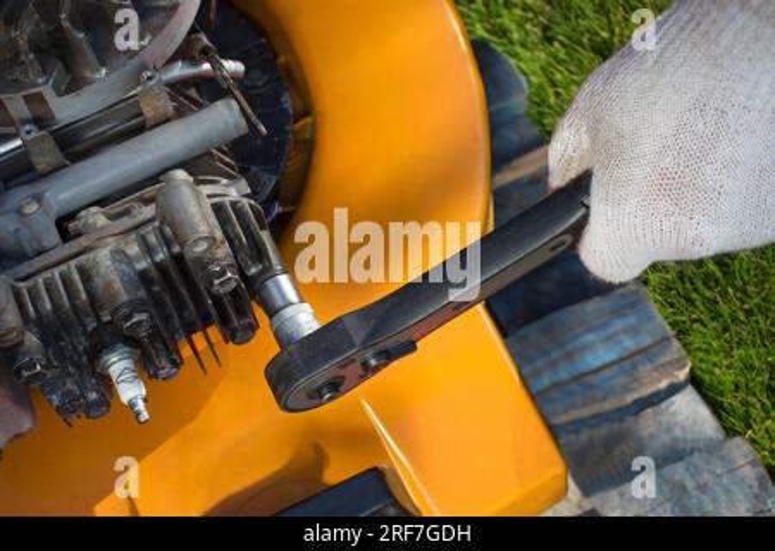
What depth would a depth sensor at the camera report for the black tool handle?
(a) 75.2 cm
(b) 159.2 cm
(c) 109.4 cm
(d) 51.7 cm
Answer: a
